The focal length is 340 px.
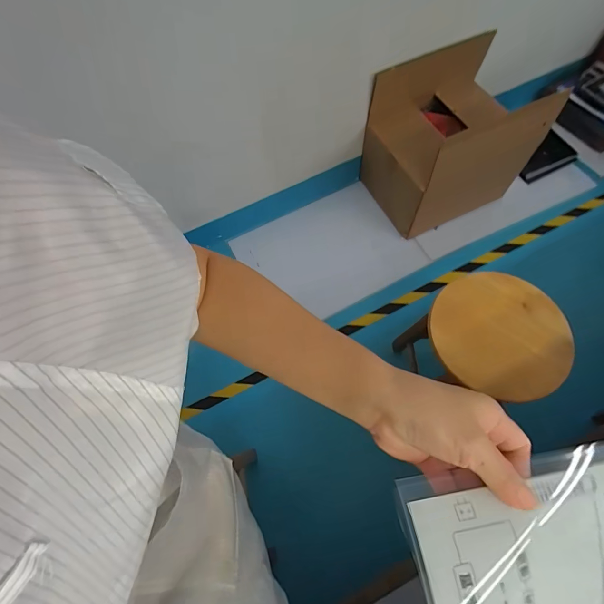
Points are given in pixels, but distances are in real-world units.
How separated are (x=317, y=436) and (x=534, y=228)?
1.220m

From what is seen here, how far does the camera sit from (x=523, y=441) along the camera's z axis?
9.86 inches

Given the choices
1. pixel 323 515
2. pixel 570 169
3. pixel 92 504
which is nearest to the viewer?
pixel 92 504

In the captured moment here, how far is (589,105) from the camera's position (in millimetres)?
1511

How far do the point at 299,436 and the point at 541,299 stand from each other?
2.535ft

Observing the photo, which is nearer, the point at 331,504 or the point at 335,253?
the point at 331,504

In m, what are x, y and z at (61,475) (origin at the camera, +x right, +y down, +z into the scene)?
(-0.105, 0.076, 0.151)

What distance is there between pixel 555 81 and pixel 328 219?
1263 mm

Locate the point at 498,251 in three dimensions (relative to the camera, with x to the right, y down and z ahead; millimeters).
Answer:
(789, -203, 1381)

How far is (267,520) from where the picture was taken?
990 millimetres

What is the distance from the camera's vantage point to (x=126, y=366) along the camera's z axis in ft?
0.540

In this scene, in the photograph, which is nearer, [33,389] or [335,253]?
[33,389]

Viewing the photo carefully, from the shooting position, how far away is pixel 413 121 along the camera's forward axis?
119.0 cm

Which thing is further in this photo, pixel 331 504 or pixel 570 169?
pixel 570 169

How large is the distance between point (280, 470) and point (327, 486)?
153 millimetres

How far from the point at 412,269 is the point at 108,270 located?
1392mm

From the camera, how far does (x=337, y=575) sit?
87.2cm

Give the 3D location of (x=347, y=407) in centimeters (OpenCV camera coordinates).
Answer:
(3.4, 7.8, 25.6)

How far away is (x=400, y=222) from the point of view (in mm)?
1379

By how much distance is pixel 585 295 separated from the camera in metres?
1.457

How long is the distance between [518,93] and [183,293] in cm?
205.4

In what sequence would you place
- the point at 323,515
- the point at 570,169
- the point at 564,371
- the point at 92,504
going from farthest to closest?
the point at 570,169 > the point at 323,515 > the point at 564,371 > the point at 92,504

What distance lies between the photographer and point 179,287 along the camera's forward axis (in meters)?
0.180
